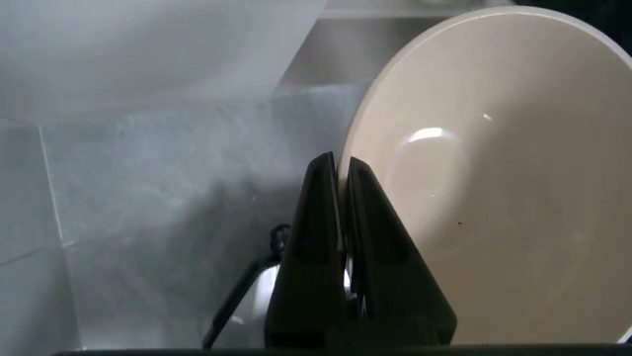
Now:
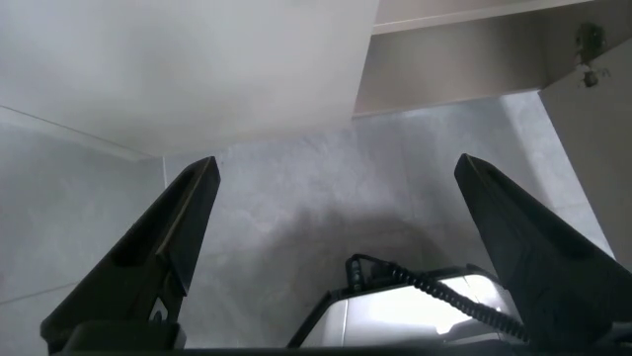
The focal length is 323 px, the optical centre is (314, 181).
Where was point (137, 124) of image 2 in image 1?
[24, 87]
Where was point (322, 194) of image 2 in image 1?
[237, 166]
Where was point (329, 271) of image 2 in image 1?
[245, 241]
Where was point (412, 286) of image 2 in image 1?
hidden
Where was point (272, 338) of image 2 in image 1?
[189, 312]
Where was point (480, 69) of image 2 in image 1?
[383, 55]
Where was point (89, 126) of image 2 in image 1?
out of view
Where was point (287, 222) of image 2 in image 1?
[201, 196]
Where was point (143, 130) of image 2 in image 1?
[29, 94]
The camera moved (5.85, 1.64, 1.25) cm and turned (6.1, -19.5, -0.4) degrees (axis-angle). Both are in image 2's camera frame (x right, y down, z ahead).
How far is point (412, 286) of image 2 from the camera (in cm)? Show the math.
Match in image 1: hidden, so can't triangulate
Depth by eye ~ 45.7 cm
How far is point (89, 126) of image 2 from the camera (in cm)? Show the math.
Match in image 1: out of view, so can't triangulate
Depth by eye ~ 42.2 cm
